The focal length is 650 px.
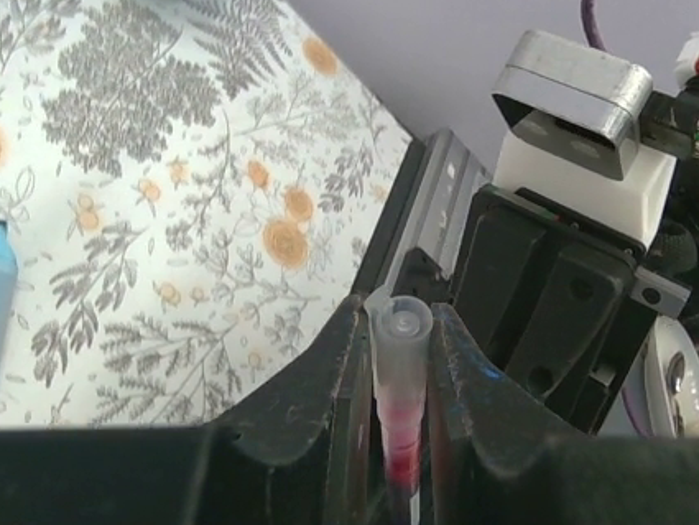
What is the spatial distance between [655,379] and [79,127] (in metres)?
0.721

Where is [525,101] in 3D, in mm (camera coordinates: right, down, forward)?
(51, -47, 181)

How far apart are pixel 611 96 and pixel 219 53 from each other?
1.293ft

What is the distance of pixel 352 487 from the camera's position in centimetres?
9.1

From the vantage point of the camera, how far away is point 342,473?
0.078 m

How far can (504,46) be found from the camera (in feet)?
2.024

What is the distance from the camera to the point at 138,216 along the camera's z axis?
0.401 metres

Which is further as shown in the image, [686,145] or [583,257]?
[583,257]

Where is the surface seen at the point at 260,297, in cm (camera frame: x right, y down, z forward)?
(-5.8, 2.3, 44.1)

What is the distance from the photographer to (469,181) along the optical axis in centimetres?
70.7

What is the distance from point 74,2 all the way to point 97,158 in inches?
4.60

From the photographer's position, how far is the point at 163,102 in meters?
0.448

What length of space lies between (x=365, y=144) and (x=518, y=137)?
0.392 meters

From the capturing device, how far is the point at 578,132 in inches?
7.31

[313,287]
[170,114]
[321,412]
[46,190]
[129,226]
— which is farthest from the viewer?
[313,287]

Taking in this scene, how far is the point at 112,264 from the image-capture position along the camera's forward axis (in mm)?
377

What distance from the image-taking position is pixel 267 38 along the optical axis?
555 mm

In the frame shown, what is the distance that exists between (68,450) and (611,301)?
0.185 meters

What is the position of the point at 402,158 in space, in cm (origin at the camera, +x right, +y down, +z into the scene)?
(5.2, -10.2, 62.8)

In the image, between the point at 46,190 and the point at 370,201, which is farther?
the point at 370,201

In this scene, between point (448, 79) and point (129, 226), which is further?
point (448, 79)

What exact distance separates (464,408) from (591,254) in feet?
0.440

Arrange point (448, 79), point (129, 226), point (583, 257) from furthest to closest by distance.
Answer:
point (448, 79) > point (129, 226) > point (583, 257)
